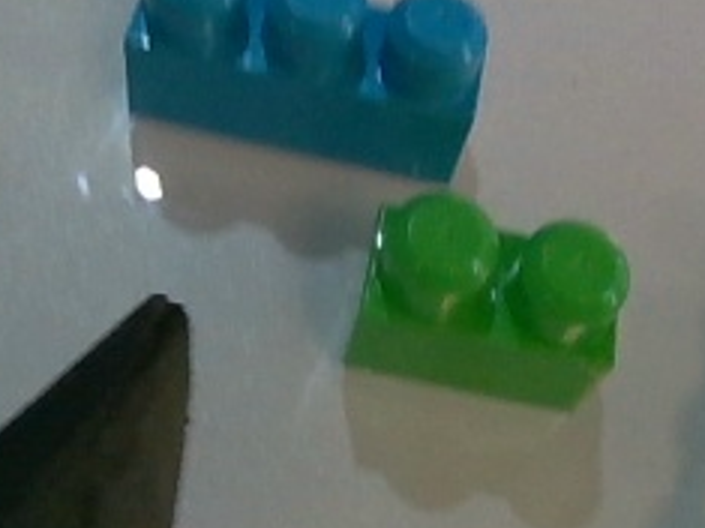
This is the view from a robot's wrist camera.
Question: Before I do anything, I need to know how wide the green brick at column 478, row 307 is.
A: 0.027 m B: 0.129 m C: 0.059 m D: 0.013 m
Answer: C: 0.059 m

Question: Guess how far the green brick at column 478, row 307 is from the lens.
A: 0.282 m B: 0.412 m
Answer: A: 0.282 m

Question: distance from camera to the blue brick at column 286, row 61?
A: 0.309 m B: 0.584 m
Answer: A: 0.309 m

